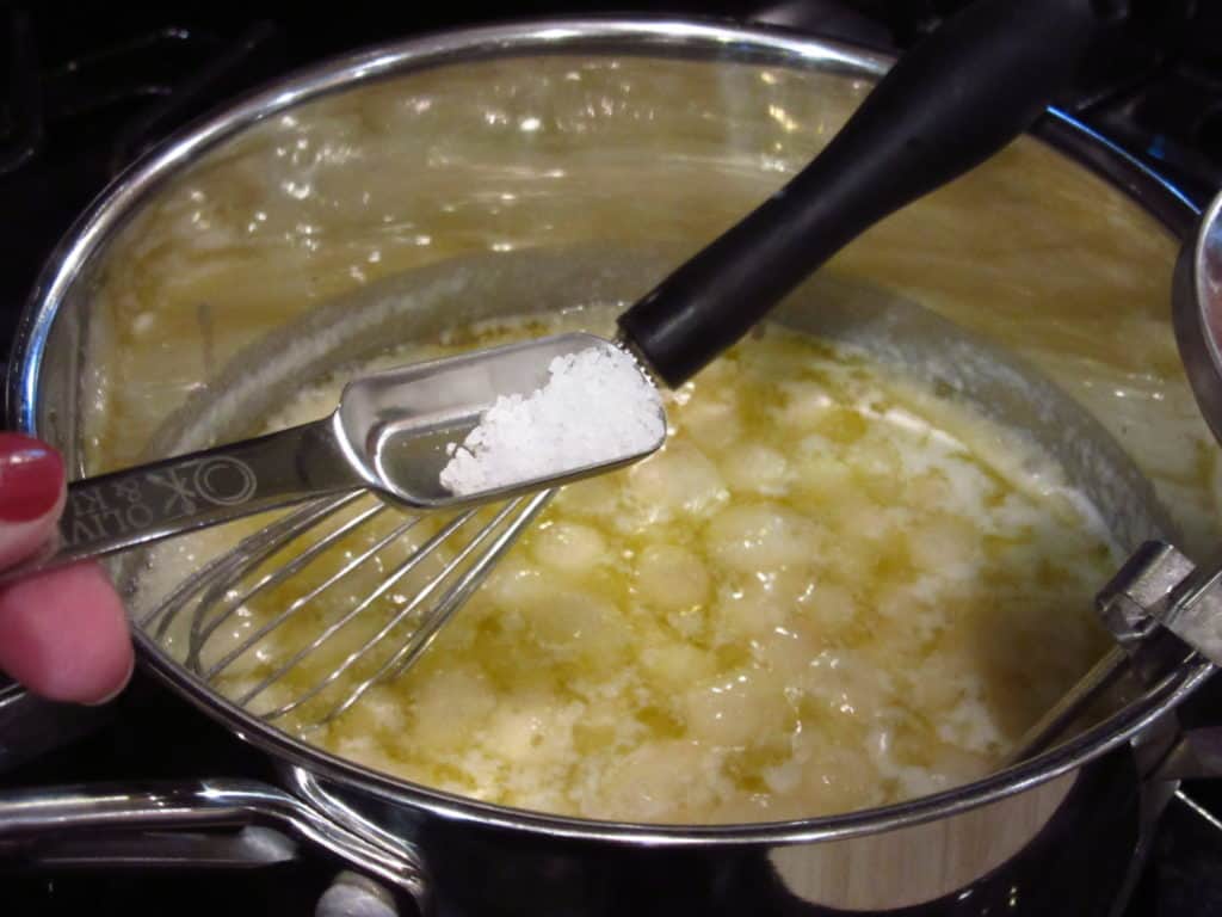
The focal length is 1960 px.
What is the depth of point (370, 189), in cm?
38.0
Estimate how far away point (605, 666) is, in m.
0.35
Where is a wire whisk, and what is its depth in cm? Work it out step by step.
Position in the image: (334, 601)
Edge pixels: (184, 659), (550, 498)
Apparent size = √((550 - 184)² + (659 - 498)²) = 400 px
Actual size ≈ 7.1 cm
Depth = focal length · actual size / apparent size = 1960 · 7.1 / 400 = 34.8 cm
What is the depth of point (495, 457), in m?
0.29
